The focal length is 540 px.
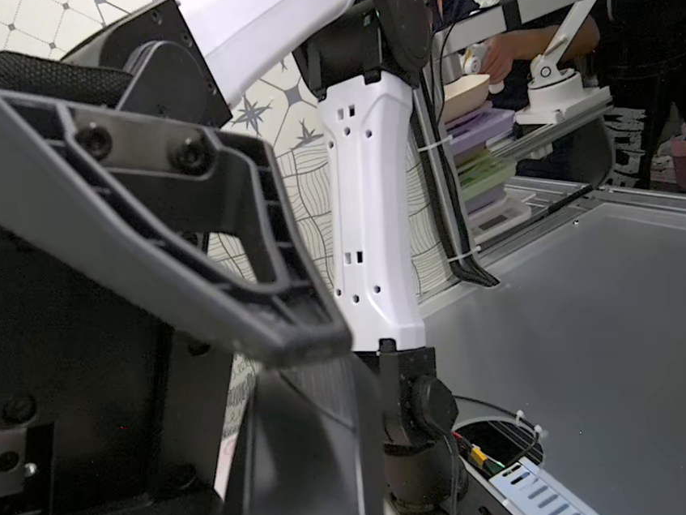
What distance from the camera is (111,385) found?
140mm

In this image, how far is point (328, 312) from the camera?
0.088 metres

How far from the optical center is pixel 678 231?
743 millimetres

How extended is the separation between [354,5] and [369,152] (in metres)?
0.097

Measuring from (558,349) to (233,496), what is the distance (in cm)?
57.8

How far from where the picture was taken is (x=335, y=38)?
41.9cm

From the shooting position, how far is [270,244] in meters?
0.102

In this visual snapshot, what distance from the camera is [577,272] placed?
734 mm

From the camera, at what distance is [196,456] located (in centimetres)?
15.9

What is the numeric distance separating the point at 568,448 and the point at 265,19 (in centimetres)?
40.3

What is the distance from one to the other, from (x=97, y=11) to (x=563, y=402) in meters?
0.618

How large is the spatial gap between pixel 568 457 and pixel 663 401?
98 millimetres

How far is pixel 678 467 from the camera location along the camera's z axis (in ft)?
1.415

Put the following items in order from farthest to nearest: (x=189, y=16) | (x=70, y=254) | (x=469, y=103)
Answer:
(x=469, y=103) → (x=189, y=16) → (x=70, y=254)

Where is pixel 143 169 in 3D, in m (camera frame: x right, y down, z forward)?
(-0.046, -0.018, 0.121)

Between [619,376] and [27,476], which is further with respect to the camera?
[619,376]

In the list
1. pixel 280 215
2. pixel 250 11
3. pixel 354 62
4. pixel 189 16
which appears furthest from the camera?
pixel 354 62

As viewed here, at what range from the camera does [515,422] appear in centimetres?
52.6

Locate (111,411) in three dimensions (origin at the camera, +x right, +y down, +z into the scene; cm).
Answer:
(-6.4, 4.0, 14.3)

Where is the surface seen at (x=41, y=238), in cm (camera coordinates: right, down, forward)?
(-5.5, -0.3, 9.4)

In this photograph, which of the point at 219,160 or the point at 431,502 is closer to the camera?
the point at 219,160

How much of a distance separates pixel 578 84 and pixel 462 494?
3.682ft

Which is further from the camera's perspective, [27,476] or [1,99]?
[27,476]
